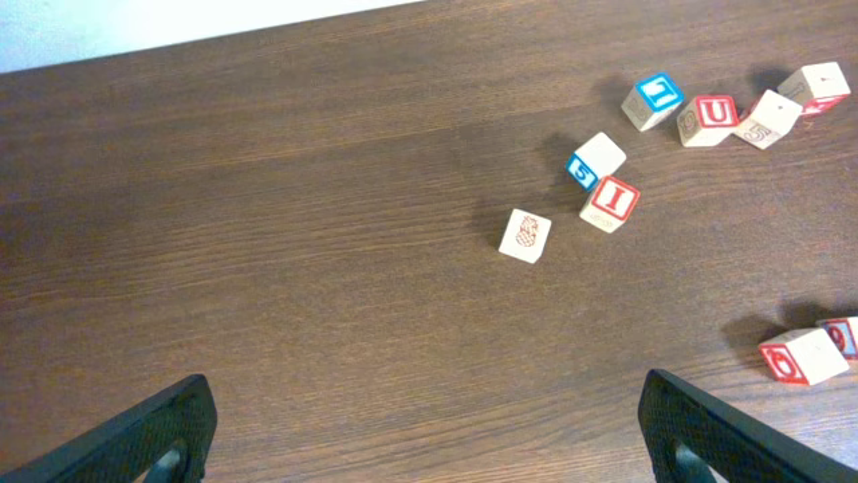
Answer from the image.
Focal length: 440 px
Q1. Does a rightward nudge carry the red-lettered block at (838, 324) away from the centre or toward the centre of the image?
A1. Away from the centre.

Q2. Is a right pan the correct fix for the red-lettered block at (838, 324) being off-centre?
A2. Yes.

Q3. If a waterline drawn on the image rose steadily from its bottom edge, which of the red-lettered block at (838, 324) or the dog block at (814, 86) would it reach last?
A3. The dog block.

